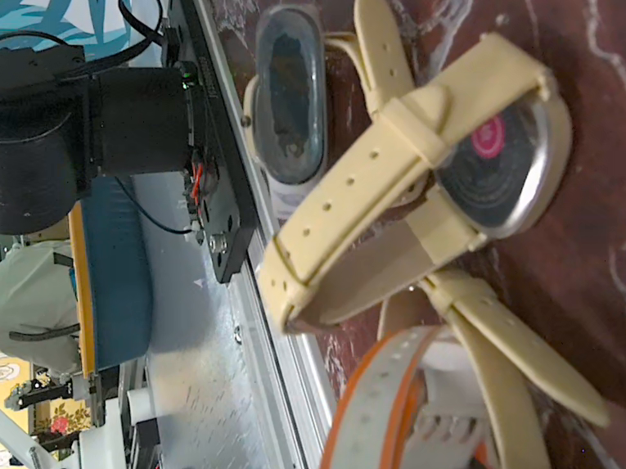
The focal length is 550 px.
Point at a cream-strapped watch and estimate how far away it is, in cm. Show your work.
Position in the image: (491, 143)
Endpoints: (261, 291), (558, 97)
Size in the image = sqrt((558 - 261)^2 + (291 - 97)^2) = 355 px
Real size ≈ 7.2 cm
Distance from the camera = focal length * real size / size in the image = 550 * 7.2 / 355 = 11.2 cm
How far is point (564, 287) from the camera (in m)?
0.11
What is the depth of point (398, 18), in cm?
16.0
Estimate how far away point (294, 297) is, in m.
0.12
